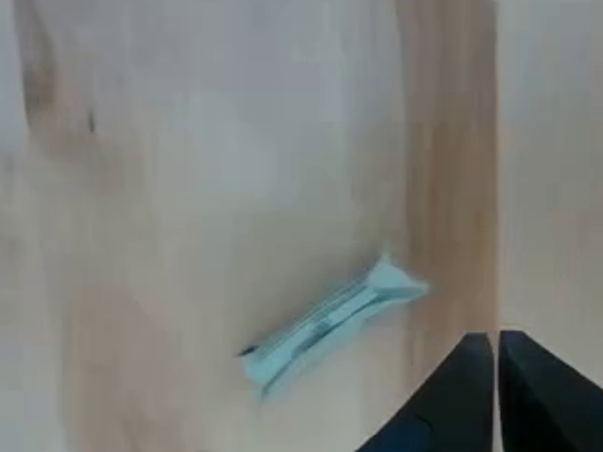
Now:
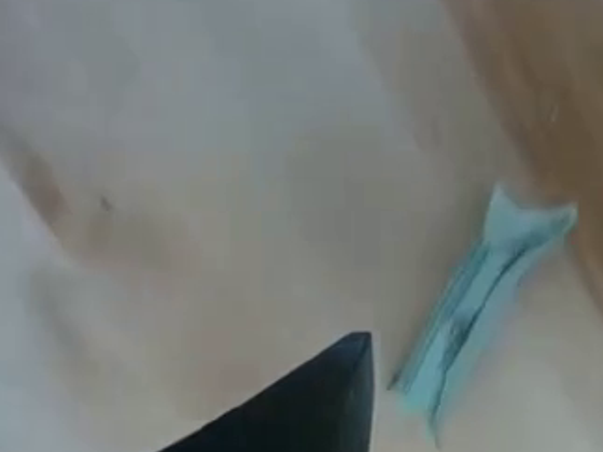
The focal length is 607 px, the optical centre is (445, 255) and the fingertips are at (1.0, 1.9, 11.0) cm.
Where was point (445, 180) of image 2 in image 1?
[357, 230]
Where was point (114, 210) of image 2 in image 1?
[94, 134]
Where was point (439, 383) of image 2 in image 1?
[286, 363]
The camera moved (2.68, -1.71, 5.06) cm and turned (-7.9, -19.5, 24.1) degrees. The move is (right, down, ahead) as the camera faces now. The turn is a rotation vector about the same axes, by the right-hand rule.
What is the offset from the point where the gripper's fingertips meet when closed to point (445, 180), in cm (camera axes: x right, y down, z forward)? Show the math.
In image 1: (357, 230)
Lens distortion: small
Corrected for the turn = (357, 230) rotated by (7.9, 19.5, -24.1) degrees = (540, 142)
Disparity in x = 540 - 445 = 95 px
Pixels from centre = 540 - 445 = 95 px
Depth = (focal length * move right - pixels from centre * move ahead) / disparity = (607 * 2.68 - 95 * 5.06) / 95 = (1626.76 - 480.7) / 95 = 1146.06 / 95 = 12.1 cm
Right of the camera = (x - centre x) * depth / focal length = (445 - 445) * 12.1 / 607 = 0.0 cm
Down from the camera = (y - centre y) * depth / focal length = (180 - 255) * 12.1 / 607 = -1.5 cm
Offset = (right, down, depth) - fingertips = (0.0, -1.5, 12.1) - (1.0, 1.9, 11.0) = (-1.0, -3.4, 1.1) cm
Is that point where the fingertips would close? no
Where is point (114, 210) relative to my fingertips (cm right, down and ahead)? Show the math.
In image 1: (94, 134)
Lens distortion: small
Corrected for the turn = (94, 134) rotated by (7.9, 19.5, -24.1) degrees = (291, 167)
Disparity in x = 291 - 114 = 177 px
Pixels from centre = 291 - 445 = -154 px
Depth = (focal length * move right - pixels from centre * move ahead) / disparity = (607 * 2.68 - (-154) * 5.06) / 177 = (1626.76 - (-779.24)) / 177 = 2406 / 177 = 13.6 cm
Right of the camera = (x - centre x) * depth / focal length = (114 - 445) * 13.6 / 607 = -7.4 cm
Down from the camera = (y - centre y) * depth / focal length = (210 - 255) * 13.6 / 607 = -1.0 cm
Offset = (right, down, depth) - fingertips = (-7.4, -1.0, 13.6) - (1.0, 1.9, 11.0) = (-8.4, -2.9, 2.6) cm
Is that point where the fingertips would close? no
